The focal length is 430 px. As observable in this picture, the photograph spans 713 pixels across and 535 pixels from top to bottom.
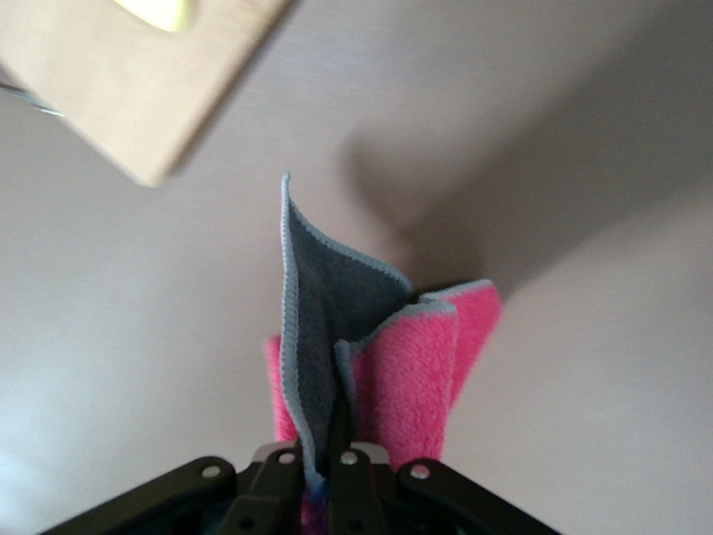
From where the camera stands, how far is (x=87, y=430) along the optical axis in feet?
1.294

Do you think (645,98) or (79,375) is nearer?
(645,98)

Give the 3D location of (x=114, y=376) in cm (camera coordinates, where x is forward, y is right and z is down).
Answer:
(34.4, -19.7, 8.6)

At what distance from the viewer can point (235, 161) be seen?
0.230 meters

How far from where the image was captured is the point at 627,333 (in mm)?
241

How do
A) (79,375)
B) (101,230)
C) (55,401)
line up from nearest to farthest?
(101,230) < (79,375) < (55,401)

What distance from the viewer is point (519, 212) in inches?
8.53

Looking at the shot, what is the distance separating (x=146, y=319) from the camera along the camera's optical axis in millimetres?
304

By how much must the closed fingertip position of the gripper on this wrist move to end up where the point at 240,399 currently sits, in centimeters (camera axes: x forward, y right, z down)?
(16.6, -8.1, 4.0)

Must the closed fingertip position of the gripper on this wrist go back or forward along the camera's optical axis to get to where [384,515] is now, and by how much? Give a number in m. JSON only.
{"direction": "back", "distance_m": 0.069}

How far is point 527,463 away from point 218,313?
0.242m

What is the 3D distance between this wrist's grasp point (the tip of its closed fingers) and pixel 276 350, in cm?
3.8

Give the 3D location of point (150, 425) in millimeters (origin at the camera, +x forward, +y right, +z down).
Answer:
(370, -180, 135)

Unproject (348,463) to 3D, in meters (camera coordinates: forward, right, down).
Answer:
(0.114, -0.003, 0.052)

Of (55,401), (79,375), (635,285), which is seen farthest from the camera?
(55,401)

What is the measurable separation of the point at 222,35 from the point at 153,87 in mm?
46

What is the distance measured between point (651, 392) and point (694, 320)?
55 millimetres

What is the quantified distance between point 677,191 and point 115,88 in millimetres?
272

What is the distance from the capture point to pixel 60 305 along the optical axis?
0.313 metres

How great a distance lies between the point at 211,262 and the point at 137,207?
0.053 m

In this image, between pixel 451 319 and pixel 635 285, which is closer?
pixel 451 319

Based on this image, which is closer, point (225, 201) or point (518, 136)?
point (518, 136)

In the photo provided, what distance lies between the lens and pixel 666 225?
0.207 meters

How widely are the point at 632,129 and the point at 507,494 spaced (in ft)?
0.893

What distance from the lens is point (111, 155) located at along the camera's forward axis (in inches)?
9.10

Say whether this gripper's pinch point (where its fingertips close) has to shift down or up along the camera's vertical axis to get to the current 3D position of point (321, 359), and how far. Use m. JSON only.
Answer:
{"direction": "up", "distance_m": 0.030}

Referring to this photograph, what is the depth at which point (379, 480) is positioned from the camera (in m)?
0.113
